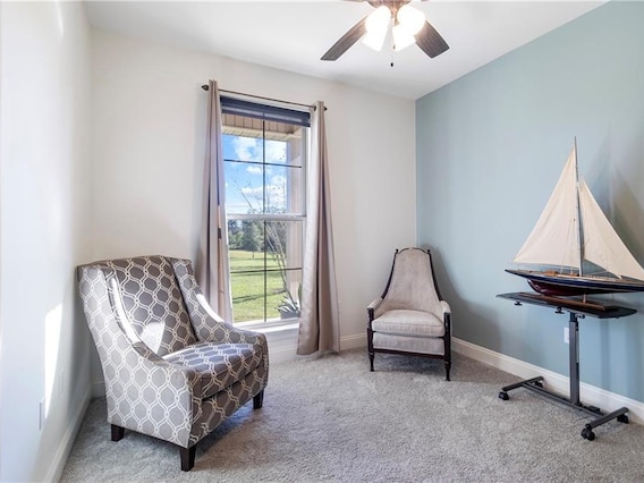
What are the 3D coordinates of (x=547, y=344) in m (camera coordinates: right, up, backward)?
(1.72, -0.78, -2.70)

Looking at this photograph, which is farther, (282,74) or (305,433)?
(282,74)

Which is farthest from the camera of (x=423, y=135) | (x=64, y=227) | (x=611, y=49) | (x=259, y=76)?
(x=423, y=135)

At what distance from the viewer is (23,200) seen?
4.41ft

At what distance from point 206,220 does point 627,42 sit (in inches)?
122

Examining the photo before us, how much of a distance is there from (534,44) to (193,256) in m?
3.17

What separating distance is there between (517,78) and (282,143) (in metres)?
2.06

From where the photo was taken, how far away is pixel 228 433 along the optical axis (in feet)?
6.67

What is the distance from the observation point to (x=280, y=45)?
2823mm

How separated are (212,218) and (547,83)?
2.76 m

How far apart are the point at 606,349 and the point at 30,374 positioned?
319 cm

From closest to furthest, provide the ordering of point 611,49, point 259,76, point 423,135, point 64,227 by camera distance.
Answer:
point 64,227 → point 611,49 → point 259,76 → point 423,135

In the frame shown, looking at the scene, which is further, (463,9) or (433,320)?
(433,320)

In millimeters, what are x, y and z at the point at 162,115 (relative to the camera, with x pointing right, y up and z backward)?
(-1251, 992, -2789)

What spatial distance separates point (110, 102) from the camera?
2622mm

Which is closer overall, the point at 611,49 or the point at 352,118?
the point at 611,49

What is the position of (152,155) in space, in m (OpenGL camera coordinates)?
(-1.31, 0.66, -2.75)

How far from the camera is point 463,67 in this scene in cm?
317

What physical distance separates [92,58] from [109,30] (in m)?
0.25

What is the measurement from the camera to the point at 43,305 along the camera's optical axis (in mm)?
1561

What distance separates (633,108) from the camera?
2205 millimetres

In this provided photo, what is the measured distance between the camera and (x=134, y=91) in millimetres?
2696

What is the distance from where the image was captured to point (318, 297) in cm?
324
